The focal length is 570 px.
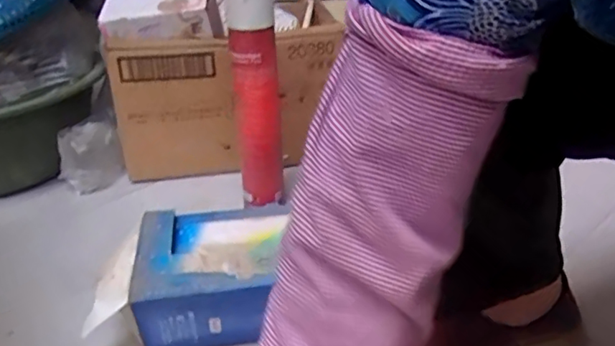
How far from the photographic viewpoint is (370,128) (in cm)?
25.7

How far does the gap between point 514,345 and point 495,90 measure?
1.325ft

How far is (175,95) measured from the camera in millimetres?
889

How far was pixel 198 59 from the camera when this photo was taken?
0.88 meters

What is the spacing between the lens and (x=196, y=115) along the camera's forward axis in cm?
91.8

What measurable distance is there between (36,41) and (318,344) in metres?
0.82

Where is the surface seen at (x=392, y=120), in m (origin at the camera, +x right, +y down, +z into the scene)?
(0.037, -0.023, 0.252)

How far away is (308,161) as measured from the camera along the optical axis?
28.9cm

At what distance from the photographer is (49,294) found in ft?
2.33

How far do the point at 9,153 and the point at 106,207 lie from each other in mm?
165

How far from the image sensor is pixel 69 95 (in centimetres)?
89.7

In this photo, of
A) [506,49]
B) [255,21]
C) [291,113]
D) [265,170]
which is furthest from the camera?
[291,113]

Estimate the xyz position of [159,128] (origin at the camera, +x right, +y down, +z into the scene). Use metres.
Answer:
(-0.238, -0.072, 0.910)

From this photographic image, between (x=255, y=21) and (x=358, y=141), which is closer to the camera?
(x=358, y=141)

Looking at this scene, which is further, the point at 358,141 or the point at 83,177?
the point at 83,177

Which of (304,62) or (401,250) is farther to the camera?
(304,62)

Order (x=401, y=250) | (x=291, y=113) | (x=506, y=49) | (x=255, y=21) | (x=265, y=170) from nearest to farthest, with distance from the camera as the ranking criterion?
(x=506, y=49)
(x=401, y=250)
(x=255, y=21)
(x=265, y=170)
(x=291, y=113)

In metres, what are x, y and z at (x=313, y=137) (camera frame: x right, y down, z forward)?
(0.003, -0.018, 0.293)

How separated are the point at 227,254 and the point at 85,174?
411mm

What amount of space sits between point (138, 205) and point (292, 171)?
25.9 centimetres

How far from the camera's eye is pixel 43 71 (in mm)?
959

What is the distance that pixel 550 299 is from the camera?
0.56 meters

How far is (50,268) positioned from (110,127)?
0.28m
